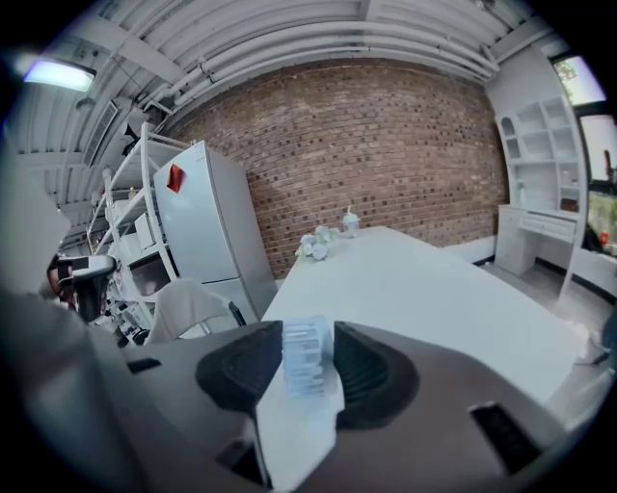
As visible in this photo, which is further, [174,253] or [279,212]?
[279,212]

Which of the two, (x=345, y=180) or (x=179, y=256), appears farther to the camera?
(x=345, y=180)

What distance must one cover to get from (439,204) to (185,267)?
2255 mm

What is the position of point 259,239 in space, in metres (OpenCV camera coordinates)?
(-0.450, -0.091, 1.267)

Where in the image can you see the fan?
(306, 350)

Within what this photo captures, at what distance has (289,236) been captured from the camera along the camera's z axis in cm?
136.4

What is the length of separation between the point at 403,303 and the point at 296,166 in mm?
1286

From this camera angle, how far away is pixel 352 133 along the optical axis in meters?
1.055

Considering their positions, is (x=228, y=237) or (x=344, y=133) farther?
(x=344, y=133)

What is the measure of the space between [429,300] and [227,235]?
934mm

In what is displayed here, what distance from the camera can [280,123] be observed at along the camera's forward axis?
107.1 cm

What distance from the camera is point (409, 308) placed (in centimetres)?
25.3

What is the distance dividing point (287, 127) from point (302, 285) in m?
1.375

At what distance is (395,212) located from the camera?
3.987 feet

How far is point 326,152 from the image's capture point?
3.692 ft

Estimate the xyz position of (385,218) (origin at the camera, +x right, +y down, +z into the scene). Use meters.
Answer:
(0.694, -0.289, 1.240)

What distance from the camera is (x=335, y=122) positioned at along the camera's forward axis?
40.83 inches

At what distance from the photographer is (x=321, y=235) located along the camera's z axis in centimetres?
62.4
